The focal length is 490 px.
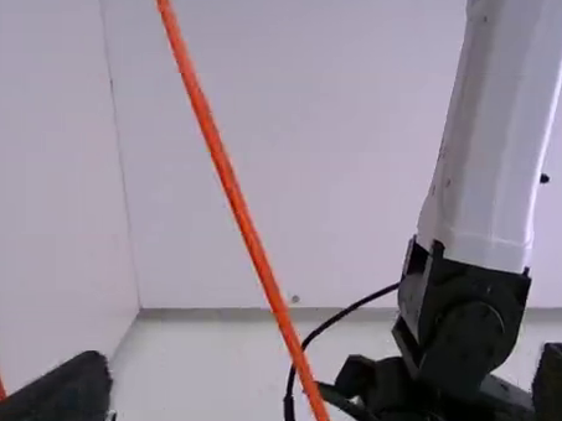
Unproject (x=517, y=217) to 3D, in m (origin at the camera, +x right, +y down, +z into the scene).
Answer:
(0.131, 0.004, 0.259)

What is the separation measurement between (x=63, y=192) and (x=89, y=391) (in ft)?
2.073

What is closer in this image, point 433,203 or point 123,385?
point 433,203

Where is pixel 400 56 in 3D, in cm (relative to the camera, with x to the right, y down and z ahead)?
(19.4, -25.2, 77.3)

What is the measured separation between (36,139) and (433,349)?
1.730 feet

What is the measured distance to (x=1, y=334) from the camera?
0.545m

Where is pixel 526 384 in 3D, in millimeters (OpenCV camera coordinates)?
(396, 282, 758)

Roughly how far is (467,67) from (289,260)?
0.680 meters

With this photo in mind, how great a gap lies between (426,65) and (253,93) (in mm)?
288

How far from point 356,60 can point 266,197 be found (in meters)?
0.283

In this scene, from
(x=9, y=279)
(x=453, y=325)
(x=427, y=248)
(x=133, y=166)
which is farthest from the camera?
(x=133, y=166)

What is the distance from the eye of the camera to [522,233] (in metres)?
0.260

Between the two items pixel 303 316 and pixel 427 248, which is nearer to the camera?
pixel 427 248

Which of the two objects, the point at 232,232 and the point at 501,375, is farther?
the point at 232,232

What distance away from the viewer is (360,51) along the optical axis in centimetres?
77.4

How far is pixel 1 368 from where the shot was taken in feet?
1.784

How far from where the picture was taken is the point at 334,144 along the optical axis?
0.831m

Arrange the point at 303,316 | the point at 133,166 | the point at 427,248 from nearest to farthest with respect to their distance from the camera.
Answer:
the point at 427,248, the point at 133,166, the point at 303,316

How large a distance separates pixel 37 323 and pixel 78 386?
59.4 cm

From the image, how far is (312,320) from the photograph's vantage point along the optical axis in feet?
3.129

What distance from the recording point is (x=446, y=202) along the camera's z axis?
0.903ft

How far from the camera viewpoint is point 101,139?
77.7 centimetres

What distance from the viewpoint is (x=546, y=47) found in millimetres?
242
